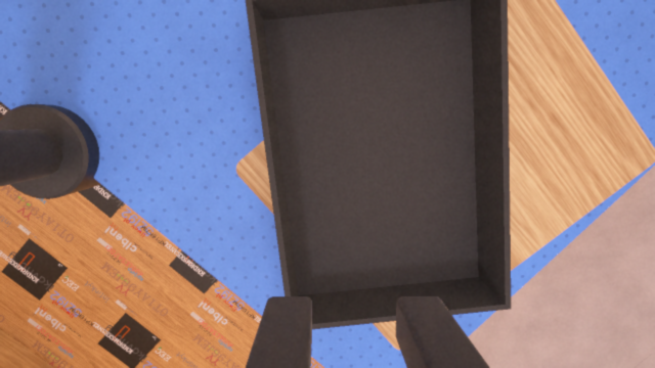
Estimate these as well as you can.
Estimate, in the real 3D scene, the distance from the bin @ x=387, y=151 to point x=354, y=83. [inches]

2.9 inches

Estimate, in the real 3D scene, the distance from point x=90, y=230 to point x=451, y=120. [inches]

42.7 inches

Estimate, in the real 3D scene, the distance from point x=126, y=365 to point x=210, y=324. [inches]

11.8 inches

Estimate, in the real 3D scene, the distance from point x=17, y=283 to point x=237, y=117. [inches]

45.6 inches

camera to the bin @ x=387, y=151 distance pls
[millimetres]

362 millimetres

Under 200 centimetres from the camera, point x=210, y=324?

yes

